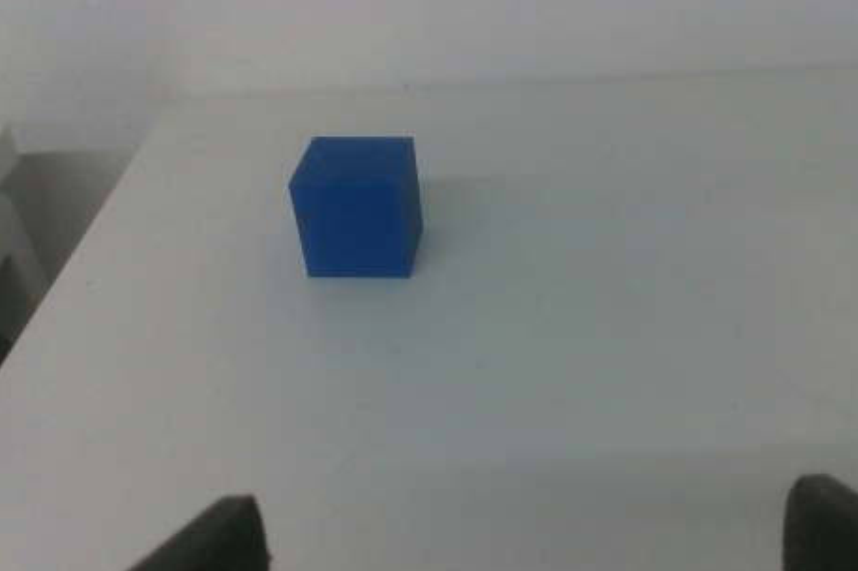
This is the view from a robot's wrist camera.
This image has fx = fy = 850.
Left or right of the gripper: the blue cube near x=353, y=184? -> Left.
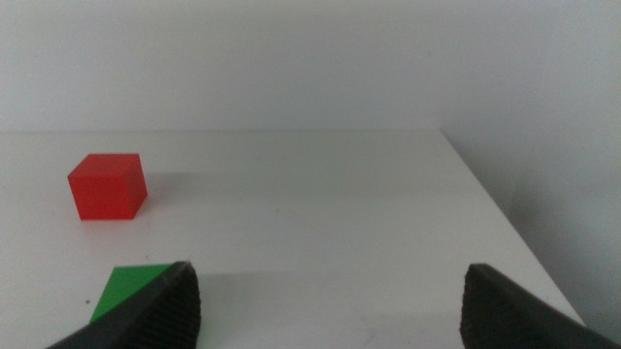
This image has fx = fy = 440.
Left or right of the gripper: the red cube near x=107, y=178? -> Left.
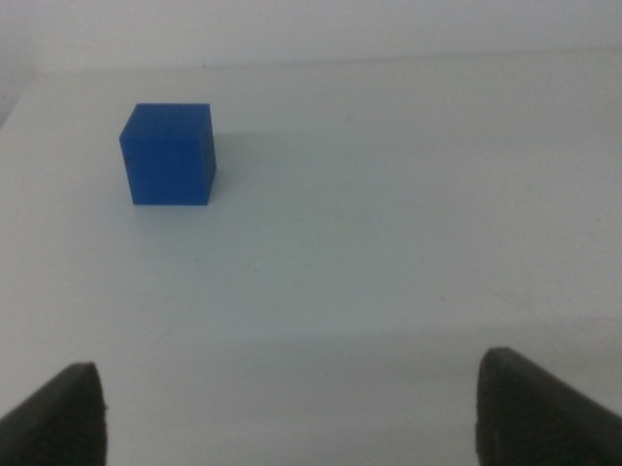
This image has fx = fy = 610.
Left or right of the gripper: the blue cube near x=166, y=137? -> Left.
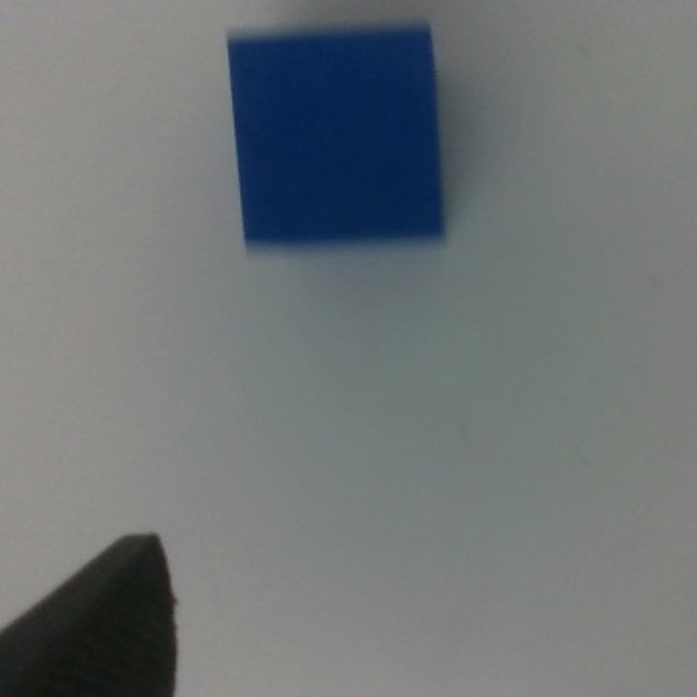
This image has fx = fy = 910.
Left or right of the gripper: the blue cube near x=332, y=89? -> Left.
